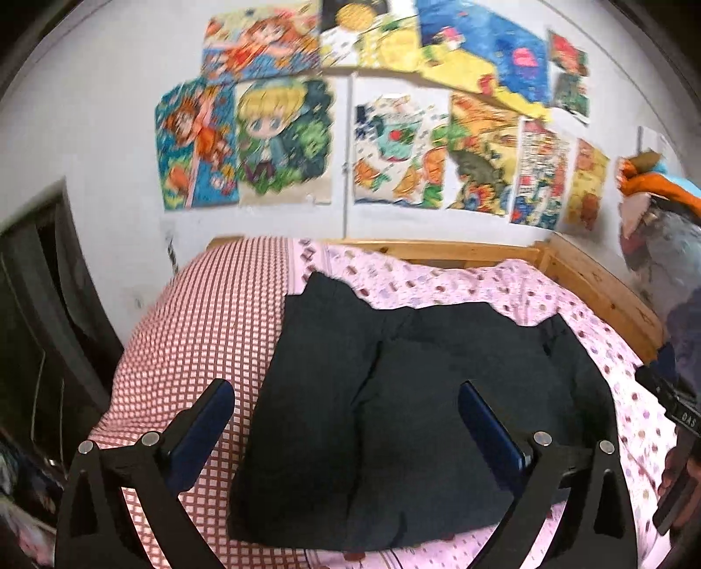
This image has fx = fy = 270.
Q: What's the camera depth reading for the dark folded garment at column 394, row 416?
A: 0.220 m
Q: Next, the distance between the point at column 398, row 467 and the dark folded garment at column 394, row 416.
A: 0.047 m
Q: Work out how far the point at column 210, row 426 is from the camera's viewpoint.
A: 0.084 m
Q: How far from the camera would you say the point at column 225, row 367 is?
A: 0.272 m
Q: The point at column 208, row 211 — depth?
A: 0.662 m
Q: Compare the depth of the point at column 398, row 467 and the point at column 237, row 440; which is closer to the camera?
A: the point at column 398, row 467
Q: the point at column 505, row 327 or the point at column 278, row 488 nearer to camera
A: the point at column 278, row 488
